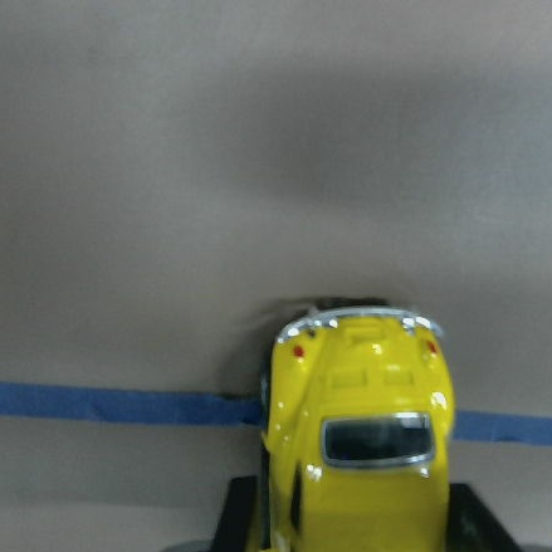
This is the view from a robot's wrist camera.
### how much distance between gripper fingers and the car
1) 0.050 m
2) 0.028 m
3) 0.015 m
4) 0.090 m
1

